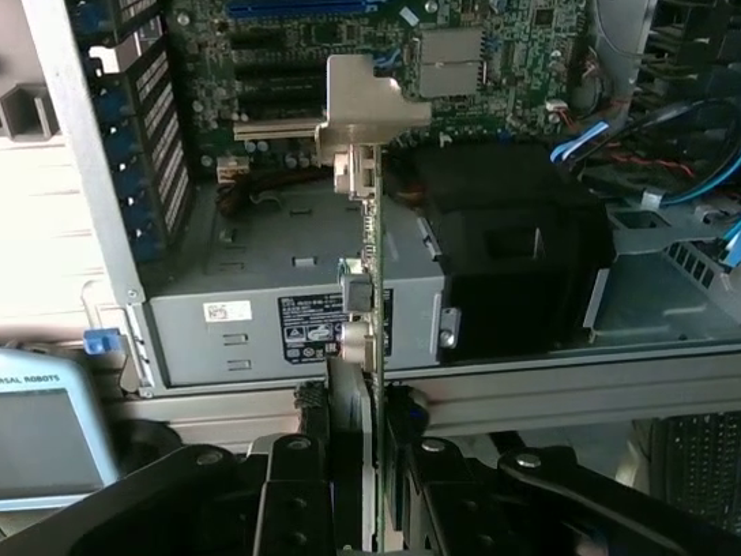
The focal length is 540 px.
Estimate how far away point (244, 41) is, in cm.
36.1
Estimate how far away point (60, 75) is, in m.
0.22
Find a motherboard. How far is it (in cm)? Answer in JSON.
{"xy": [466, 4], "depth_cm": 35.8}
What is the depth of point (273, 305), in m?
0.30
